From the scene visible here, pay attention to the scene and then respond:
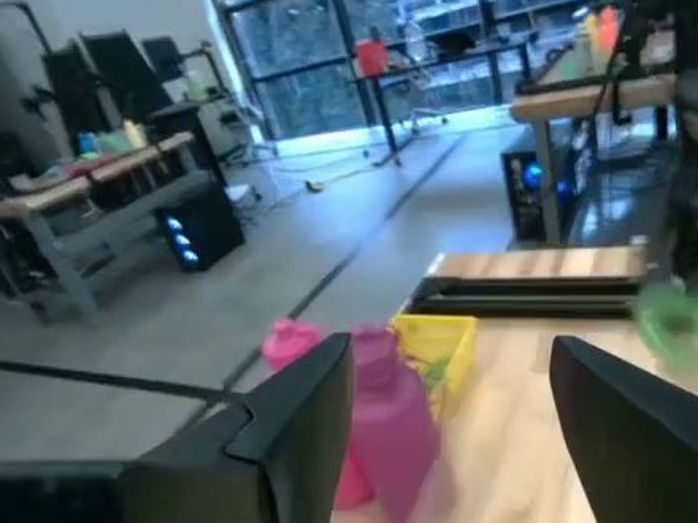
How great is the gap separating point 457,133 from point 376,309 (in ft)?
10.092

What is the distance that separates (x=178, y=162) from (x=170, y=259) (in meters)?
0.770

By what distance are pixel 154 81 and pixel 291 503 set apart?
4.611m

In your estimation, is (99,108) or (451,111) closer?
(99,108)

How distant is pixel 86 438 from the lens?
238.2cm

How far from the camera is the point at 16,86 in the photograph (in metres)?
4.240

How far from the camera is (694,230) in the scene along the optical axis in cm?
50.0

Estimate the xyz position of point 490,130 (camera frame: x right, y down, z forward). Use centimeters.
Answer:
(138.7, -127.4, 487.5)

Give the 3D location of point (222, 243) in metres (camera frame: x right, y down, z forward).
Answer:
(-0.902, -0.132, 3.887)

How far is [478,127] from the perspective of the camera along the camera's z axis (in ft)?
16.706

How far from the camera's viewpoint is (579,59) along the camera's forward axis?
6.112 feet

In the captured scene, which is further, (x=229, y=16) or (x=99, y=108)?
(x=229, y=16)

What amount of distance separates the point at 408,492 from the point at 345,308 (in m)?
2.274

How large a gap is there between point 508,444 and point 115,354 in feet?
9.724

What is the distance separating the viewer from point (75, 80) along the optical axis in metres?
3.833

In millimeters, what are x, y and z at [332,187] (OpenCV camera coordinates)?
(-133, -663, 4689)

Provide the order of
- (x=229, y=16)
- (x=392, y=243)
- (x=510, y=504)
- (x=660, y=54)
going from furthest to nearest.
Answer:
(x=229, y=16), (x=392, y=243), (x=660, y=54), (x=510, y=504)

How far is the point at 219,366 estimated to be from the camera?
256.0cm

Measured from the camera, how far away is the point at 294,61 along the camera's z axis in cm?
550.0

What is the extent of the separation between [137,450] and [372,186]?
2.818 m

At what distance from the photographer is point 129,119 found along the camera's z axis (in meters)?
3.901

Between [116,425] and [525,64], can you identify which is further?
[525,64]

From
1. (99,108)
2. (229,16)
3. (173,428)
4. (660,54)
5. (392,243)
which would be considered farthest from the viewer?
(229,16)
